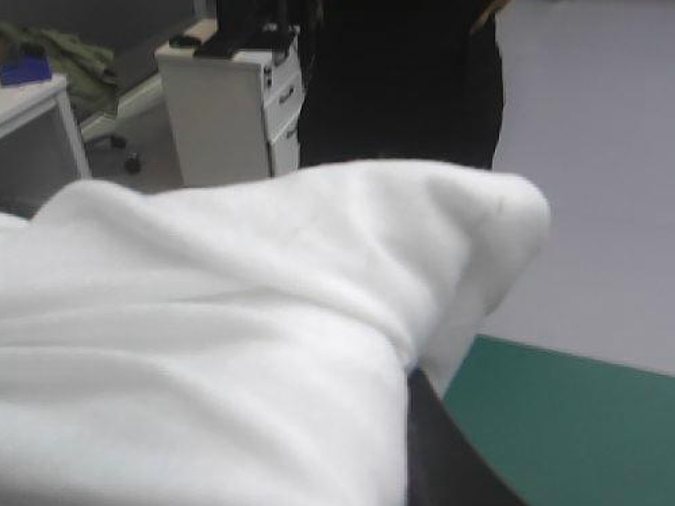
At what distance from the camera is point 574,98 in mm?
3291

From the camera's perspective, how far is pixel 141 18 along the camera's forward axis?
12.499 feet

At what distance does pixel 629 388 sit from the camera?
2.521ft

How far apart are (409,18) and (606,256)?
4.811 feet

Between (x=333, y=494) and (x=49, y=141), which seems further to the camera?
(x=49, y=141)

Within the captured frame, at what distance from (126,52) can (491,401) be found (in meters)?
3.528

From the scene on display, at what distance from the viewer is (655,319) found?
1.959m

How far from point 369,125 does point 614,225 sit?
1.517 metres

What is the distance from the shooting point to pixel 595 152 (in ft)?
9.276

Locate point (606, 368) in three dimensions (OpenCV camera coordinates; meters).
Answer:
(0.322, 0.138, 0.795)

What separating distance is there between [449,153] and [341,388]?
112.9 centimetres

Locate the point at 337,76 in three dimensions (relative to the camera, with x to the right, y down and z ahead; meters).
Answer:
(0.000, -0.309, 1.163)

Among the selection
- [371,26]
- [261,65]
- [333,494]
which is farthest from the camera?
[261,65]

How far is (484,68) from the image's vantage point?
1125 mm

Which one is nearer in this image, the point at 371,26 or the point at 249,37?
the point at 371,26

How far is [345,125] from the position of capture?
120.3 cm

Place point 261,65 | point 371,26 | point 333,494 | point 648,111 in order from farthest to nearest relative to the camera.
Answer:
point 648,111
point 261,65
point 371,26
point 333,494

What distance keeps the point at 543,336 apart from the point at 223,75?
1419mm

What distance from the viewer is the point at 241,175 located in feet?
8.640

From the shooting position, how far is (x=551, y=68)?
3620mm

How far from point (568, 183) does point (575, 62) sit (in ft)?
4.509

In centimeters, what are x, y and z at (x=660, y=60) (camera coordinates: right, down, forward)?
(179.5, -107.2, 365.8)

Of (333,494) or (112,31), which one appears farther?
(112,31)
